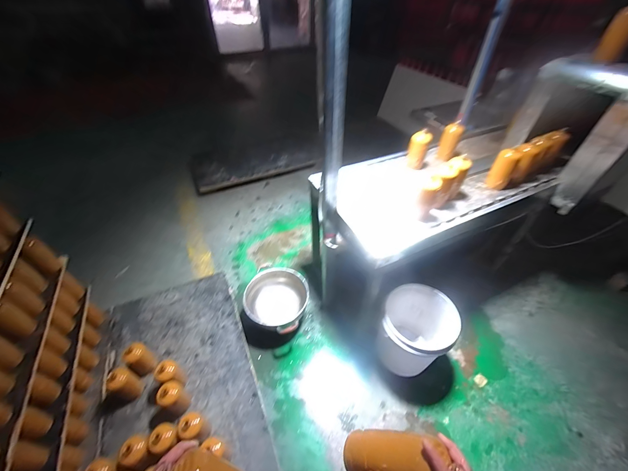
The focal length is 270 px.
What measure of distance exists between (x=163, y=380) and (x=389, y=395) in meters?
0.963

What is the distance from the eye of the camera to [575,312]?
152.6 cm

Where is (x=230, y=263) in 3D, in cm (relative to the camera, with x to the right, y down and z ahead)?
(-55.2, 18.6, 176.8)

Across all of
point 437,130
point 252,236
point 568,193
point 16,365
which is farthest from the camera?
point 252,236

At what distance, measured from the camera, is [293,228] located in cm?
198.0

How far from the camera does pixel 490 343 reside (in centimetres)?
137.7

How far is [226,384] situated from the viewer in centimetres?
116.5

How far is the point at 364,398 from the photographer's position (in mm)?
1219

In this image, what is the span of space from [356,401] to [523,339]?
3.107ft

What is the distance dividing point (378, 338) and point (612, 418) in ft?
3.515

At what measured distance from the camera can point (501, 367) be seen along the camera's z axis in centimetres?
129.7

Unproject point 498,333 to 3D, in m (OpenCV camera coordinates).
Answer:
(0.975, 0.520, 1.421)

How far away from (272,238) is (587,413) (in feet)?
6.034

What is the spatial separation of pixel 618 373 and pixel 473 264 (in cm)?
76.5

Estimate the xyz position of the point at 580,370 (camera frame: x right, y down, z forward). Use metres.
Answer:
(1.284, 0.653, 1.291)

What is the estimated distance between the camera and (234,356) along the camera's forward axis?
124.4 cm

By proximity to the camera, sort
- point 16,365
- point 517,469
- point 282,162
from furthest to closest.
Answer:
point 282,162 > point 517,469 > point 16,365

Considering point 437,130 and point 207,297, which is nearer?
point 207,297

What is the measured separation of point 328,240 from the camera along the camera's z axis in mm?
1160

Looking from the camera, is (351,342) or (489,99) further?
(489,99)

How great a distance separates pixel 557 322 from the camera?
1491 millimetres

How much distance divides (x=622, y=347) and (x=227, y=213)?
2.488 m

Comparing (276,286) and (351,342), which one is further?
(276,286)
